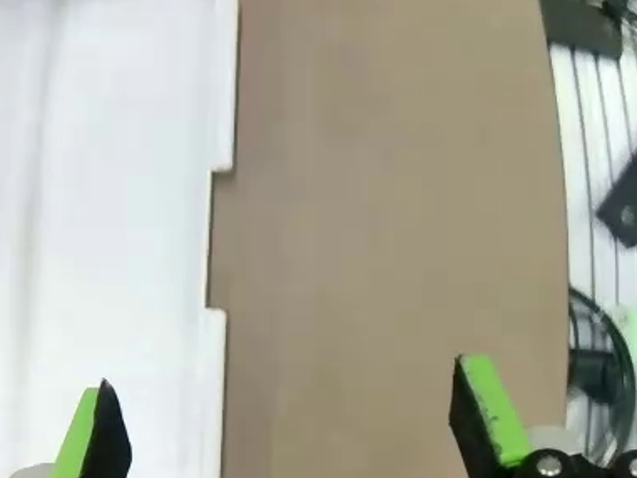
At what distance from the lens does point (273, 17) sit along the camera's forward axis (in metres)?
0.477

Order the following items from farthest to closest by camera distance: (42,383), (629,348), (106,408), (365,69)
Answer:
(629,348) → (365,69) → (42,383) → (106,408)

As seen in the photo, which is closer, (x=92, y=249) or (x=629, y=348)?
(x=92, y=249)

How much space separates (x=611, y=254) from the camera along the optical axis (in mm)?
629

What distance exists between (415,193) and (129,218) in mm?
215

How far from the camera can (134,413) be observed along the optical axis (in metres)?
0.395

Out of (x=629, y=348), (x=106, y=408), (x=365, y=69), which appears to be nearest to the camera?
(x=106, y=408)

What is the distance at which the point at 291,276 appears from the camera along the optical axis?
43.8 centimetres

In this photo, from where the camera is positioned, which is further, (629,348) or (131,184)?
(629,348)

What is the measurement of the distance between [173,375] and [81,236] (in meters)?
0.121

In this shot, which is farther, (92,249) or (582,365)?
(582,365)

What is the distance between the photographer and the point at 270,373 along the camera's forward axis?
0.421 m

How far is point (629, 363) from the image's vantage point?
566 mm

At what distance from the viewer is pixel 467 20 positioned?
49.4cm

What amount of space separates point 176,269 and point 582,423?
0.418 meters

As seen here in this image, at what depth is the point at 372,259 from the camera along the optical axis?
1.470 ft

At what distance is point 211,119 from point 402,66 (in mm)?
163

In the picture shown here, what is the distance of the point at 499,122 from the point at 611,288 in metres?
0.270

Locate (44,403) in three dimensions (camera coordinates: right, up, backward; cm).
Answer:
(-18.9, -11.8, -38.4)

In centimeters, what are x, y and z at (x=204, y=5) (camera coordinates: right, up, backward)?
(-8.9, 19.0, -46.4)

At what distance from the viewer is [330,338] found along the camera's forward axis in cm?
43.3

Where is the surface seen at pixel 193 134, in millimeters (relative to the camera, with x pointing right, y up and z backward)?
(-93, 78, -442)

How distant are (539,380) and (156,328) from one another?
11.25 inches
